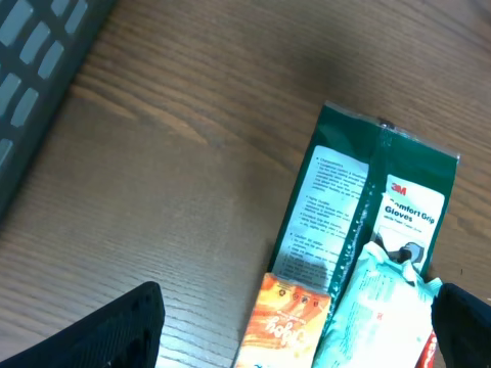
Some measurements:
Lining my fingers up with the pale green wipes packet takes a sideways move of 6.4 cm right.
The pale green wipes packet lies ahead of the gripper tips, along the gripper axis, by 10.4 cm.
